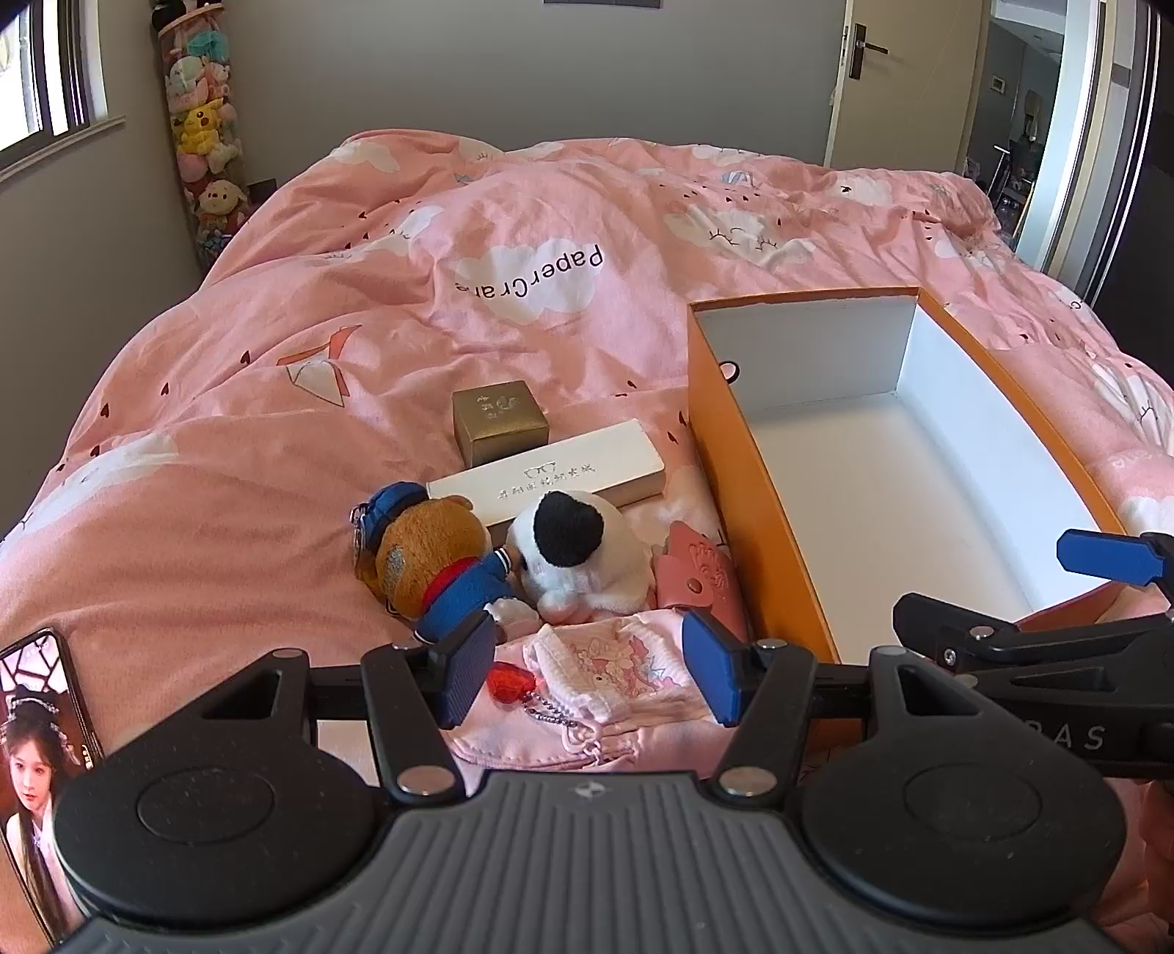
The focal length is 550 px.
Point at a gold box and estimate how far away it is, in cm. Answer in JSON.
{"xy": [501, 423], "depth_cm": 38.4}
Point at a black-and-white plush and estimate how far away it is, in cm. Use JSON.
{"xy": [580, 551], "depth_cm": 26.2}
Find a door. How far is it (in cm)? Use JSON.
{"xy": [855, 74], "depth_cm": 152.1}
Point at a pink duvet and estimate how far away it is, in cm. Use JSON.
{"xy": [514, 243], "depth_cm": 58.4}
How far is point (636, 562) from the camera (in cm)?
28.8
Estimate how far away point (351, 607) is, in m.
0.272
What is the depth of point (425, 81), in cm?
151.2
